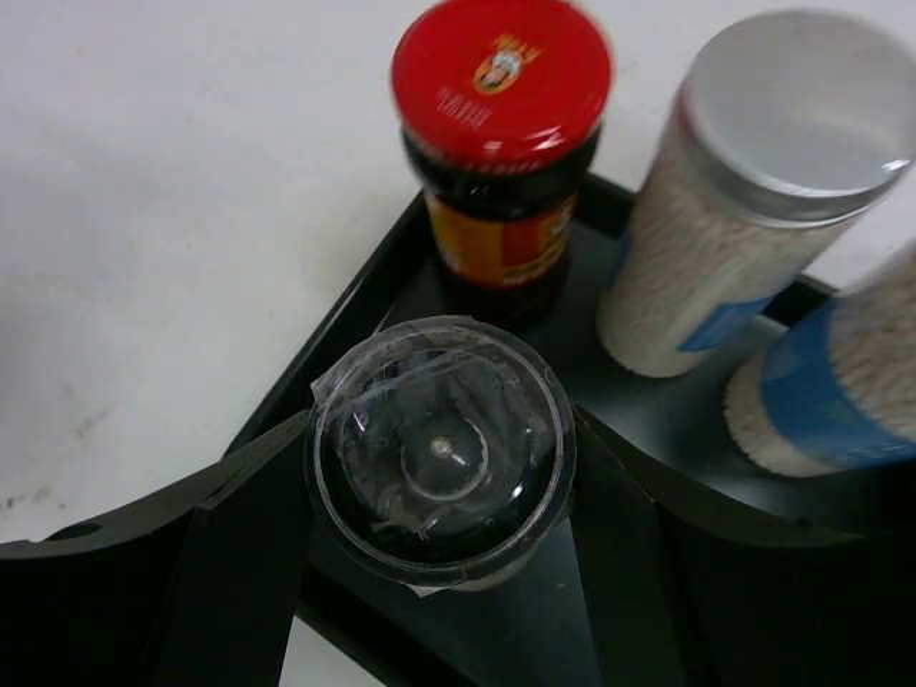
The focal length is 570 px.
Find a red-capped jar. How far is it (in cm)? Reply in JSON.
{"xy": [501, 82], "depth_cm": 16.1}
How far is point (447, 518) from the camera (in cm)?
12.3
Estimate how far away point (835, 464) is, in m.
0.21
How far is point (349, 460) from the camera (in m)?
0.13
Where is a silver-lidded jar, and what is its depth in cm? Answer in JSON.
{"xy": [790, 132], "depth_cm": 13.3}
